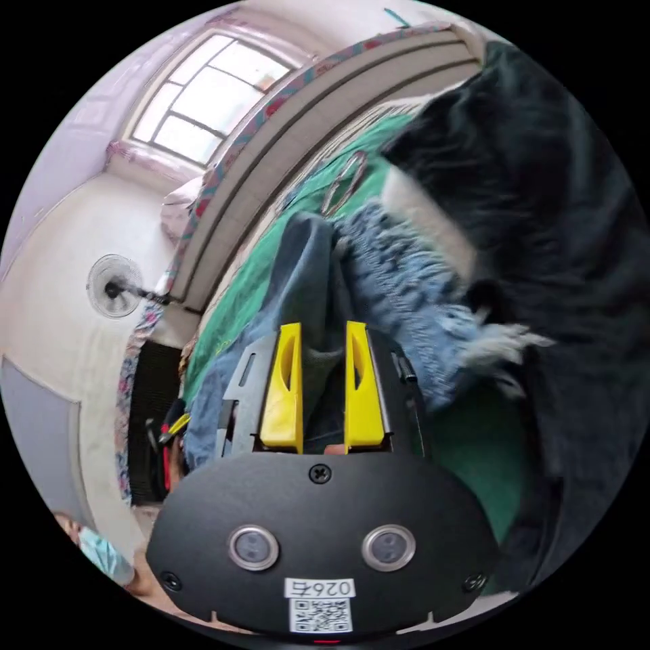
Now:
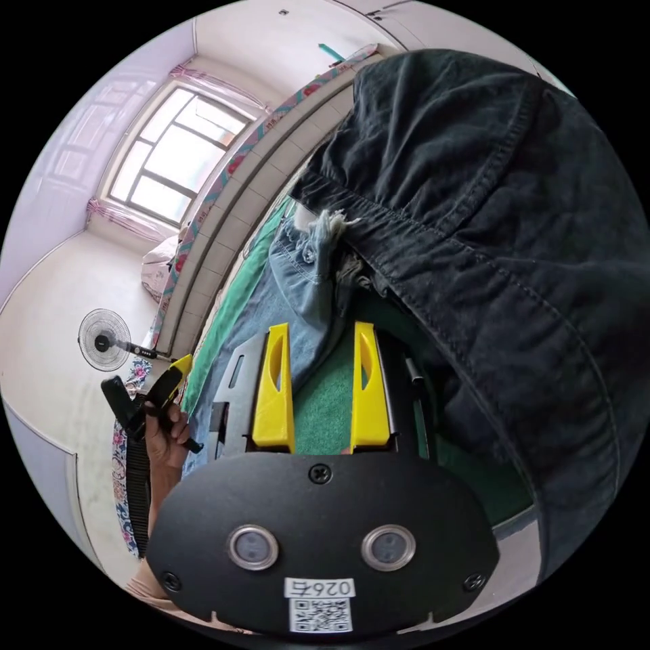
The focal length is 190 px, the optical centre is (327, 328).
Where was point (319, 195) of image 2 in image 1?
[456, 177]
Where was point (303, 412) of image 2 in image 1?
hidden
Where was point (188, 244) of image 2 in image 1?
[212, 189]
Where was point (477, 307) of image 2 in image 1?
moved
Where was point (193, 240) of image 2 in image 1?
[218, 185]
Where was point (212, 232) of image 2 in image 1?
[240, 177]
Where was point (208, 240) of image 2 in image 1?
[235, 185]
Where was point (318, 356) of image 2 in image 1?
hidden
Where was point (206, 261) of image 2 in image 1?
[230, 208]
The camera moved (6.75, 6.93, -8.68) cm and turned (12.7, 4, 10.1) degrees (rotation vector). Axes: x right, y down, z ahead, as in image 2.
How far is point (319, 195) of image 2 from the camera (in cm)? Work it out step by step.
Same point in image 1: (456, 177)
Lens distortion: too large to triangulate
Estimated depth: about 19.2 cm
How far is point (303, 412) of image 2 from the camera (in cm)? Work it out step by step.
Same point in image 1: hidden, so can't triangulate
Estimated depth: about 21.6 cm
